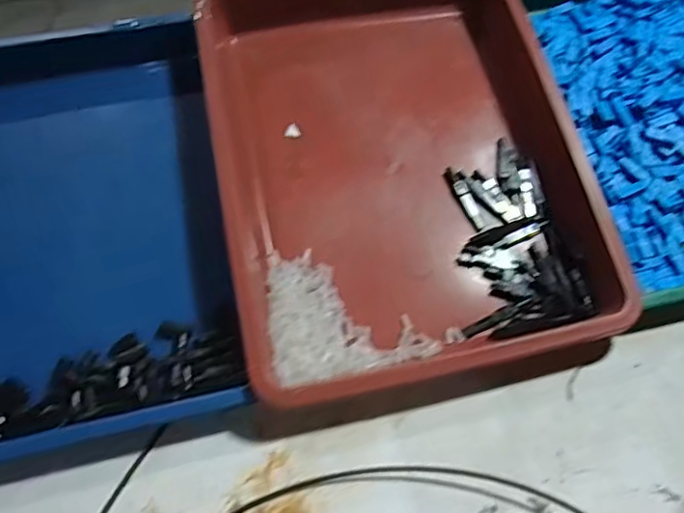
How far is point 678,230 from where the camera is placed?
467mm

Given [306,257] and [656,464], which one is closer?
[656,464]

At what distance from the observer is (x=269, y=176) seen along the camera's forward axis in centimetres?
48.6

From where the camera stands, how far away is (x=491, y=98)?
20.47 inches

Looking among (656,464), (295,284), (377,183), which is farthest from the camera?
(377,183)

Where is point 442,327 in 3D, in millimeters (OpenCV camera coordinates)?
(74, 52, 444)

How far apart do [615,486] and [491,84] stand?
33.2cm

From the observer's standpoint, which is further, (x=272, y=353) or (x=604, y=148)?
(x=604, y=148)

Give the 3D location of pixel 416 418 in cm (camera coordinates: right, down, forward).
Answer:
(4.9, 10.6, 40.1)

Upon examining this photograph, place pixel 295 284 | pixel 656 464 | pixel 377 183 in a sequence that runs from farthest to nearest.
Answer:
pixel 377 183
pixel 295 284
pixel 656 464

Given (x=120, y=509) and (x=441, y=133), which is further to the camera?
(x=441, y=133)

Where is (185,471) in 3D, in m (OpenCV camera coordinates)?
(-0.097, 0.133, 0.394)

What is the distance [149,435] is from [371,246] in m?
0.20

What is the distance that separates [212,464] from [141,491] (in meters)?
0.04

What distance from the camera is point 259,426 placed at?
0.41m

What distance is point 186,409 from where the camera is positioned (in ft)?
1.36

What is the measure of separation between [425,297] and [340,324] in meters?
0.07

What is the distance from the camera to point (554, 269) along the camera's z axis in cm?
45.2

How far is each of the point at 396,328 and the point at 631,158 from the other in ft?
0.78

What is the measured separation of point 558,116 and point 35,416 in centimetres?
42.2

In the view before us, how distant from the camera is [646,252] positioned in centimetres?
44.9

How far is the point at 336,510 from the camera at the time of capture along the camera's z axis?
368 millimetres

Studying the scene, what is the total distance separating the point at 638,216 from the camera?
0.46 meters
